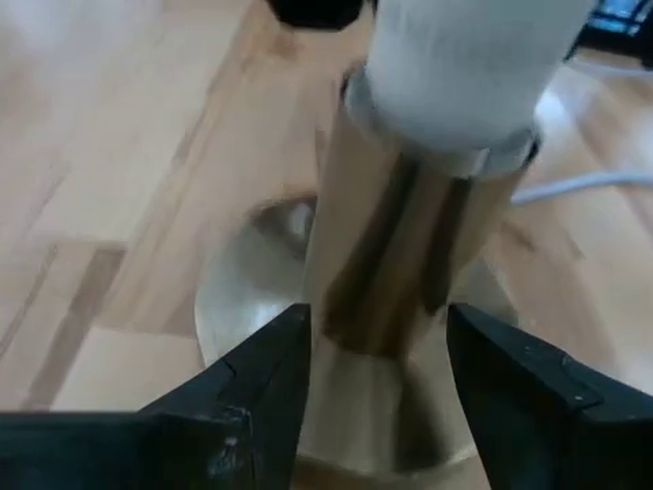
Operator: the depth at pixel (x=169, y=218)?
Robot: About 0.171 meters from the camera.
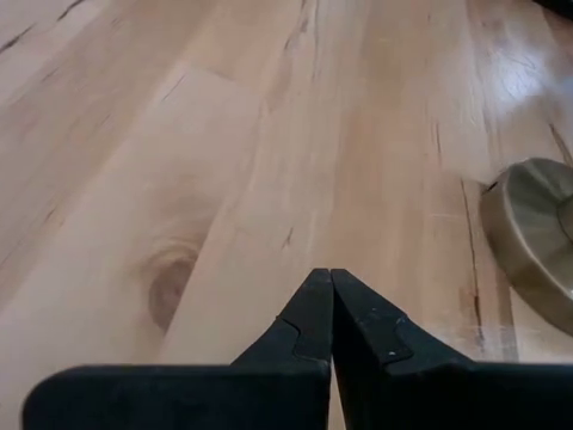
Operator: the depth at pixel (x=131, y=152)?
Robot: About 0.155 meters from the camera.
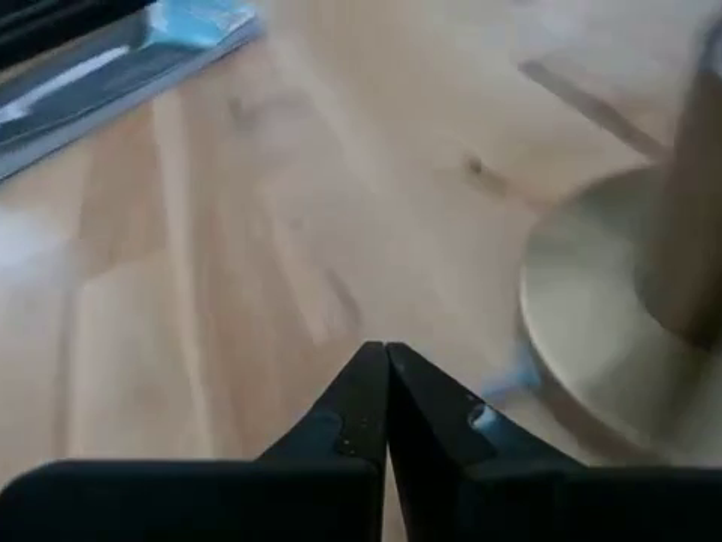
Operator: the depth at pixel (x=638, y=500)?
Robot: About 0.036 meters from the camera.
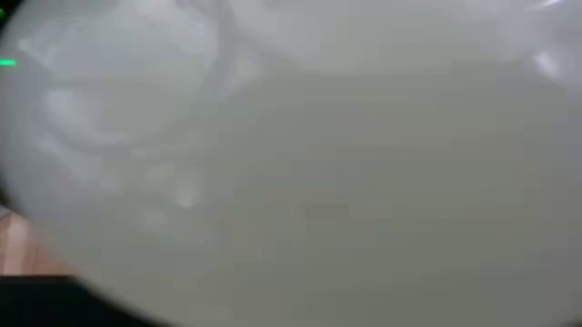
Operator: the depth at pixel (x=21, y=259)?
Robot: About 0.254 meters from the camera.
